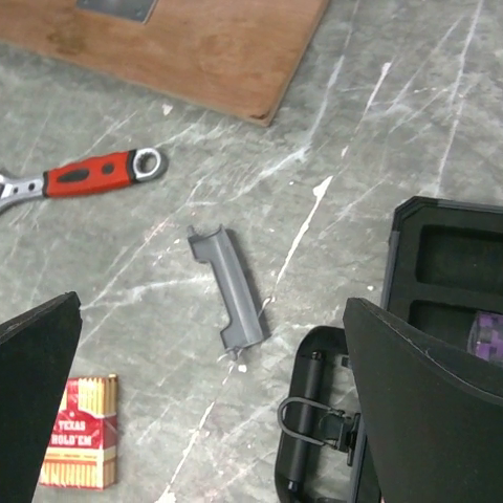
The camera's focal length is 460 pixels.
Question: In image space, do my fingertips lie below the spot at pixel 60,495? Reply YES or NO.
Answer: NO

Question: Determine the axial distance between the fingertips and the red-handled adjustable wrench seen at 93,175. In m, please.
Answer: 0.26 metres

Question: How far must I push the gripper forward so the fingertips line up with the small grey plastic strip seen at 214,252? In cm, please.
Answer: 17 centimetres

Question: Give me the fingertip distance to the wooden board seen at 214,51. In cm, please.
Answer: 35 centimetres

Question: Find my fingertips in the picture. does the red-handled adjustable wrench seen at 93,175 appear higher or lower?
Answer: higher

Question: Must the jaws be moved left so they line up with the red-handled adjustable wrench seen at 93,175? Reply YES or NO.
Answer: YES

